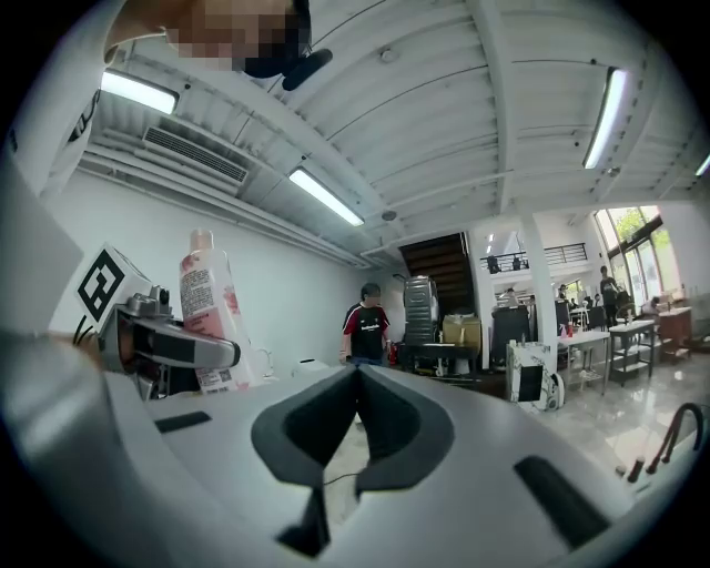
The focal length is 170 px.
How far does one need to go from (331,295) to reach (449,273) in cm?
291.9

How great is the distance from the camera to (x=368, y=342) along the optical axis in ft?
7.00

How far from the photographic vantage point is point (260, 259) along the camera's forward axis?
100.07 inches

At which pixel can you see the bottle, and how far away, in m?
[208, 311], 0.132 m

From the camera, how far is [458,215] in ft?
8.46

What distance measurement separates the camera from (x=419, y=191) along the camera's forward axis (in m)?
2.22

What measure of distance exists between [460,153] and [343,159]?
1.40 metres

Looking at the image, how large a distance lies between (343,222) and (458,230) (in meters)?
2.15

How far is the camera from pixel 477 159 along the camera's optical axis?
4.994 feet

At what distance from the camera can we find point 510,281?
6686mm

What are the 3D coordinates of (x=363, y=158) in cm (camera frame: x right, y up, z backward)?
(7.9, 146.6, -171.0)

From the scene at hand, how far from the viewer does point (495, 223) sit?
235.5cm

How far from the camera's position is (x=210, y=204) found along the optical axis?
5.995 feet

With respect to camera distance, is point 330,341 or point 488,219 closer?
point 488,219

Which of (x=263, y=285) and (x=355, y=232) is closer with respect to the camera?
(x=263, y=285)

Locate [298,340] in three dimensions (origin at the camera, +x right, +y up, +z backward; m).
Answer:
(-1.065, -1.065, -2.921)

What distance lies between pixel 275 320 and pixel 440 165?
332.7 centimetres

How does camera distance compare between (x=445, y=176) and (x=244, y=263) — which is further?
(x=244, y=263)
